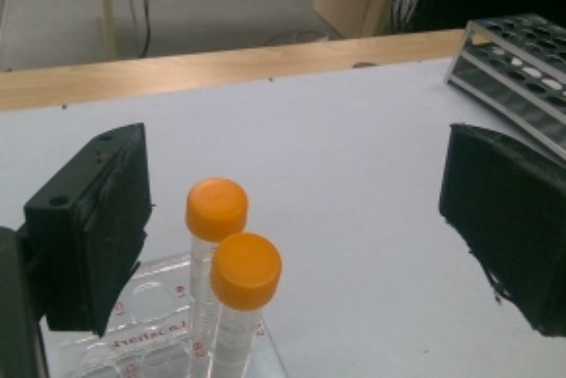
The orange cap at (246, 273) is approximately 20 millimeters in width.
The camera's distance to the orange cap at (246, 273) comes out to 122 millimeters.
